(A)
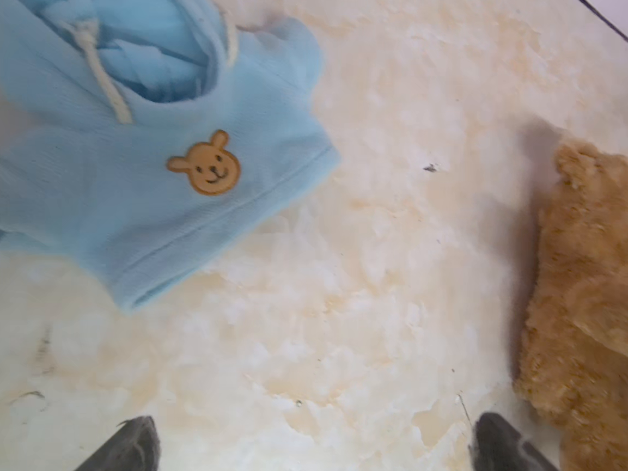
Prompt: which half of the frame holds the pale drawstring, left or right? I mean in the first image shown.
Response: left

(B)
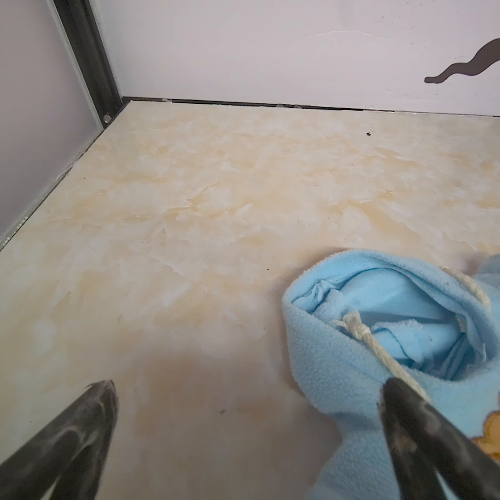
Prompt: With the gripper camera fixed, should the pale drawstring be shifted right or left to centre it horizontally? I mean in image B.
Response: left

